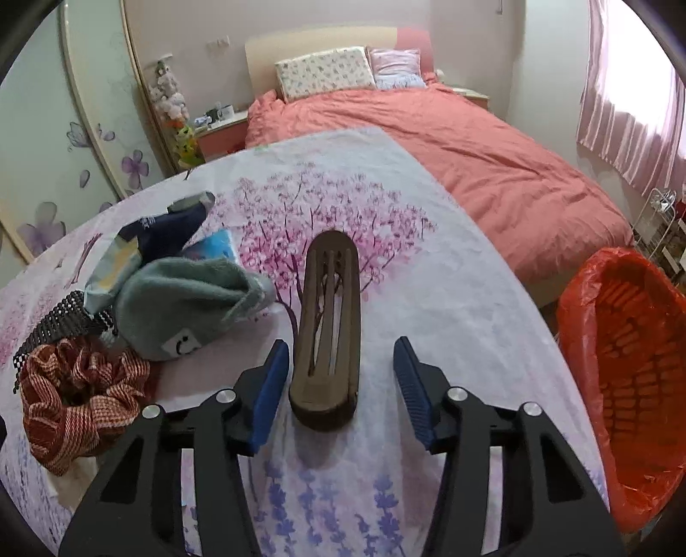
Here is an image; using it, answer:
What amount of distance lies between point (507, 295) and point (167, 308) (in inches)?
7.53

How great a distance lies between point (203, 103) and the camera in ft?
4.997

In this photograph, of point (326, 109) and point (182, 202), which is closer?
point (182, 202)

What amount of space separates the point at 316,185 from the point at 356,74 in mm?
1840

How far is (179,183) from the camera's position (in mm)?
284

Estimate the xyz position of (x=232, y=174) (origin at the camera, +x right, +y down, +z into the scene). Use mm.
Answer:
(-127, -121, 270)

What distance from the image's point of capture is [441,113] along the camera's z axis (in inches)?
44.86

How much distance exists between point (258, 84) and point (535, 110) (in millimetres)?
2566

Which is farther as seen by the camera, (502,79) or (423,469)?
(502,79)

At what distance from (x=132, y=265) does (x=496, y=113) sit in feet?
10.476

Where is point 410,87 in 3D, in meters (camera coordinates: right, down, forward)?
(0.497, -1.407, 1.512)

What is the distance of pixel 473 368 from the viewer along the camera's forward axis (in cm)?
11.4

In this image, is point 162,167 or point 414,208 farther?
point 162,167

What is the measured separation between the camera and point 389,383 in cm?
11.6

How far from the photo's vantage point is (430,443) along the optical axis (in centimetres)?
6.3

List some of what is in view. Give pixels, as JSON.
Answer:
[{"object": "red-lined wastebasket", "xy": [622, 369]}]

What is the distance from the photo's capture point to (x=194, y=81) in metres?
1.361

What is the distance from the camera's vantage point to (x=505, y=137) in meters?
0.928
